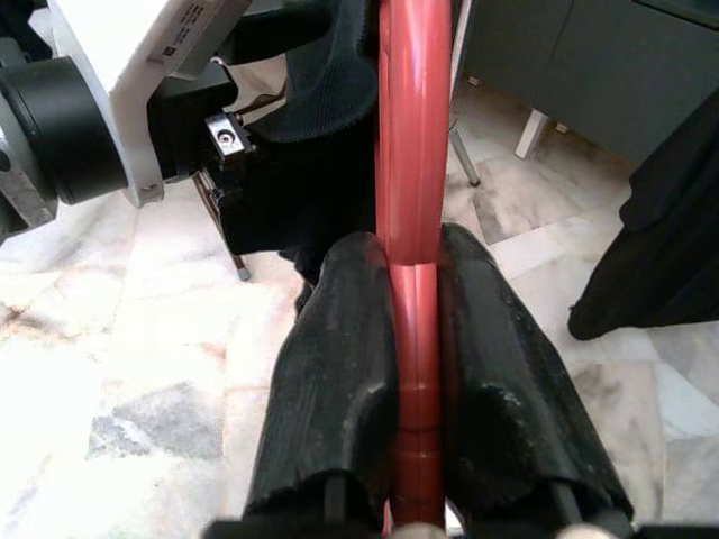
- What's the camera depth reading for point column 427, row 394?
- 68 millimeters
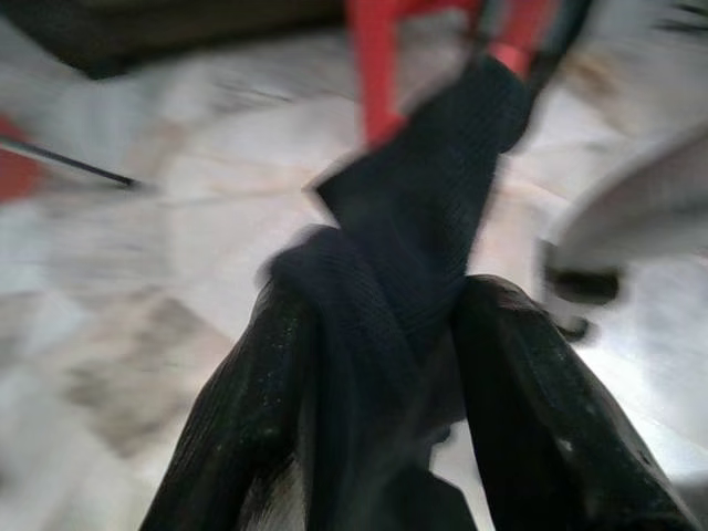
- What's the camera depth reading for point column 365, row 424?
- 85 millimeters
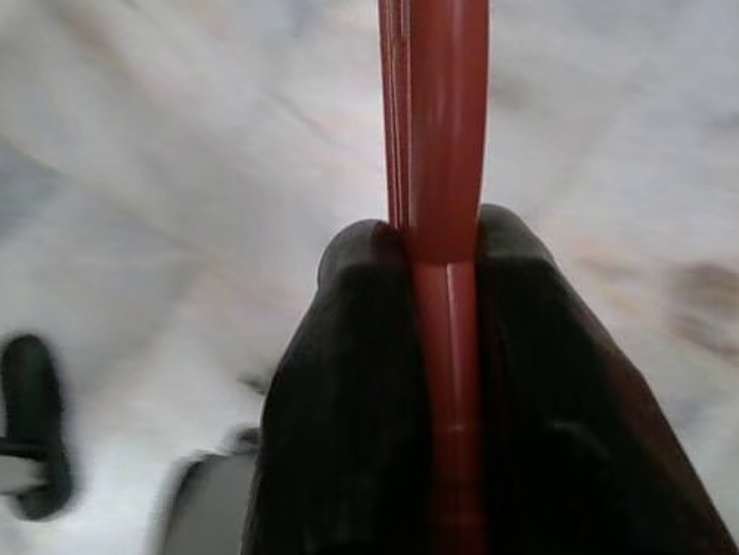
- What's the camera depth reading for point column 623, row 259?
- 639 millimeters
